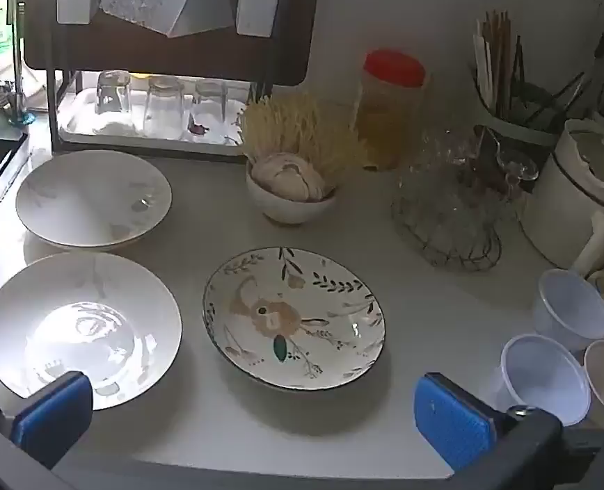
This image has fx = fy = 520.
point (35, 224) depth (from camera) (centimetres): 54.0
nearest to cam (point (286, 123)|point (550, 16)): point (286, 123)
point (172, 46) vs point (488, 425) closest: point (488, 425)
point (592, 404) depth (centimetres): 50.2
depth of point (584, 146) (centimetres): 66.1
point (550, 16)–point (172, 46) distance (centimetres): 59.9
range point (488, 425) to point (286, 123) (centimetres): 55.8
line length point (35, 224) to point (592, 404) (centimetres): 66.4
